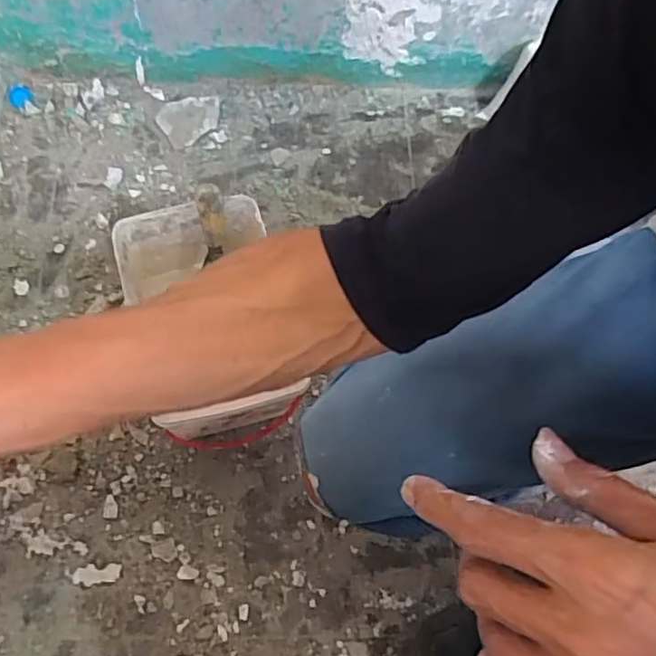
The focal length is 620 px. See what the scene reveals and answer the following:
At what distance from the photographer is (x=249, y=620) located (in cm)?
64.4

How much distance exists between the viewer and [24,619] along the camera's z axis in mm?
618

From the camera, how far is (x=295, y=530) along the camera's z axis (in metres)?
0.689

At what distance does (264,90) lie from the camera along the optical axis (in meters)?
0.931

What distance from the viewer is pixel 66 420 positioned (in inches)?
12.83

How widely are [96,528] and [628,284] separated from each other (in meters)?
0.572

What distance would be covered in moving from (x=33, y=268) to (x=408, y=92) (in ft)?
1.976

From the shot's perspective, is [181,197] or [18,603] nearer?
[18,603]

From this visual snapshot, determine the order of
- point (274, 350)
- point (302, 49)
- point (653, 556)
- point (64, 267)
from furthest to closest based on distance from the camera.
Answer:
point (302, 49) → point (64, 267) → point (274, 350) → point (653, 556)

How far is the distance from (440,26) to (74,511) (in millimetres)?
783

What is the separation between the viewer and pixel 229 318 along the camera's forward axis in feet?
1.181

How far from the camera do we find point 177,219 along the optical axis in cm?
69.2

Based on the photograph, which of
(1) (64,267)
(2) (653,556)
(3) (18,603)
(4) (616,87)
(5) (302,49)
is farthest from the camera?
(5) (302,49)

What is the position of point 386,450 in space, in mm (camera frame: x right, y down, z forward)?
(45, 96, 490)

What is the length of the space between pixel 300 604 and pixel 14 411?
17.68 inches

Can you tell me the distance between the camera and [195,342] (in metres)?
0.351

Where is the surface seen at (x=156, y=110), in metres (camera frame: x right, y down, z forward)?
(-0.252, -0.318, 0.897)

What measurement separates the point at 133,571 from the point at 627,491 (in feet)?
1.773

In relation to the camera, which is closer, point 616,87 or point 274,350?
point 616,87

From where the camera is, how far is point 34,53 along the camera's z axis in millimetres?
852

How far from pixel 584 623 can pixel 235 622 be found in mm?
499

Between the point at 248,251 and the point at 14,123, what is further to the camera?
the point at 14,123

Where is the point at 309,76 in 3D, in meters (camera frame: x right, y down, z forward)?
(-0.029, -0.373, 0.930)
